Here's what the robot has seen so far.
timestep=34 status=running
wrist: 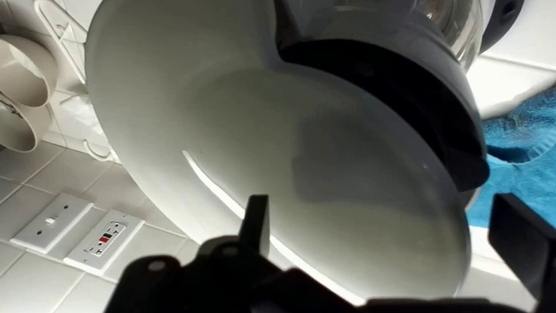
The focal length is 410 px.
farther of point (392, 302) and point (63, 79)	point (63, 79)
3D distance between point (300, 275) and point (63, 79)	754 mm
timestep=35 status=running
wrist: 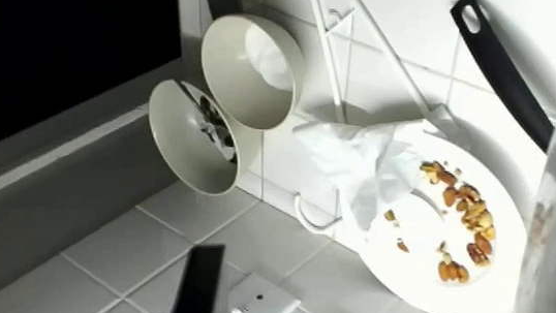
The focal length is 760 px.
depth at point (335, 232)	874 mm
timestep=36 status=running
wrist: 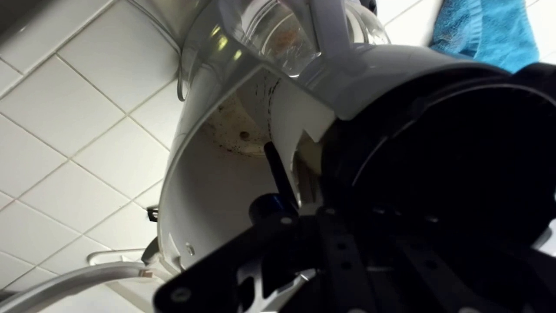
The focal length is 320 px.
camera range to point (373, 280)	91 mm
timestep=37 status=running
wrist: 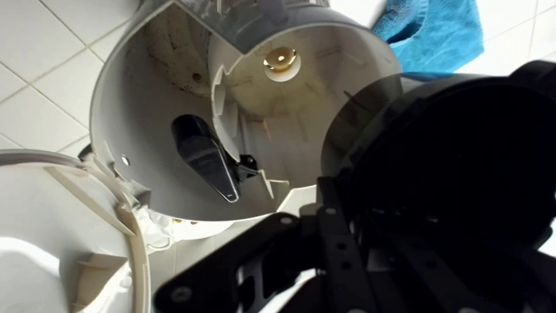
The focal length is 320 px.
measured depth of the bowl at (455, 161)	196 mm
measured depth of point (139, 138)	308 mm
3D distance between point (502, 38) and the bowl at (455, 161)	557 mm
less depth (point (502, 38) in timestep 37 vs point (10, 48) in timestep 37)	point (10, 48) in timestep 37
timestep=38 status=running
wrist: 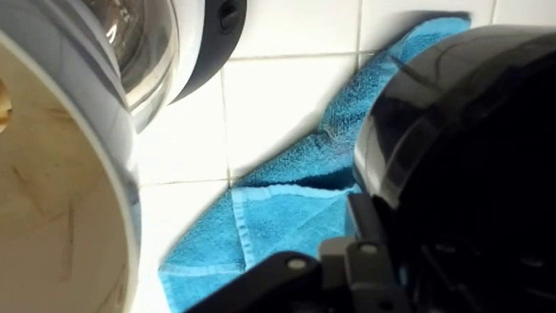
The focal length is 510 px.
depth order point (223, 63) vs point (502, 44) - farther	point (223, 63)
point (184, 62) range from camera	362 mm
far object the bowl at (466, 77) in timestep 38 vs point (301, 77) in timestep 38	point (301, 77) in timestep 38
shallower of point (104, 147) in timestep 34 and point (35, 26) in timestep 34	point (35, 26) in timestep 34
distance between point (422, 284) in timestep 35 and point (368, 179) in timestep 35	144 mm
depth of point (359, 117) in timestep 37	167 mm
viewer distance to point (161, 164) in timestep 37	319 mm
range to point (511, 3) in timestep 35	616 mm
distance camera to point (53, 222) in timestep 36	514 mm
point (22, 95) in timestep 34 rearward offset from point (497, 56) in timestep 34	272 mm
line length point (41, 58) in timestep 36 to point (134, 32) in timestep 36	111 mm
